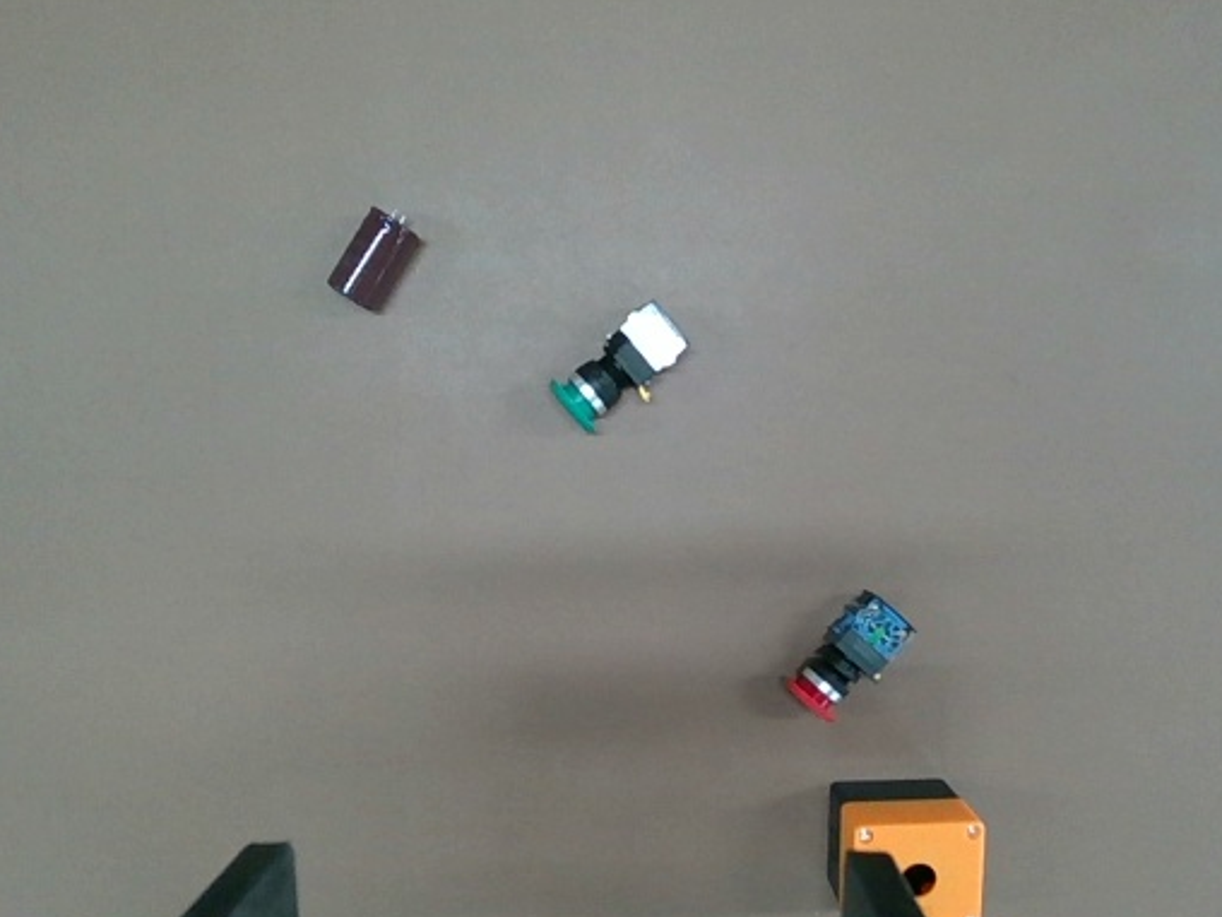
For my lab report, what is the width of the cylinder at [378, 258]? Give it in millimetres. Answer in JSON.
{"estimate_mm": 32}
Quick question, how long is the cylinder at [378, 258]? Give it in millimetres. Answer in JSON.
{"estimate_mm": 53}
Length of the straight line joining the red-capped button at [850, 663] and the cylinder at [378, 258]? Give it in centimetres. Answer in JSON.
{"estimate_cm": 36.1}
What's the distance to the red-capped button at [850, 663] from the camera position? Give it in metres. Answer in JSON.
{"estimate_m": 0.564}
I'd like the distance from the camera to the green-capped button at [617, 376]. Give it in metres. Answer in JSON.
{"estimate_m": 0.536}
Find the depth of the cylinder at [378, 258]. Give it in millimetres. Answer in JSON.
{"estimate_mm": 516}
